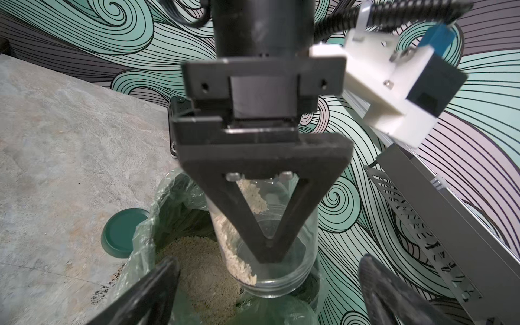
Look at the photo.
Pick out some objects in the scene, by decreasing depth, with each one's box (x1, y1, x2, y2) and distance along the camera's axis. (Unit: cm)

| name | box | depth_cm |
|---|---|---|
| green round lid | [101, 208, 149, 258] | 32.6 |
| beige powder | [156, 237, 240, 325] | 31.6 |
| gray metal rack | [365, 144, 520, 325] | 23.4 |
| green plastic bag | [289, 255, 329, 314] | 20.3 |

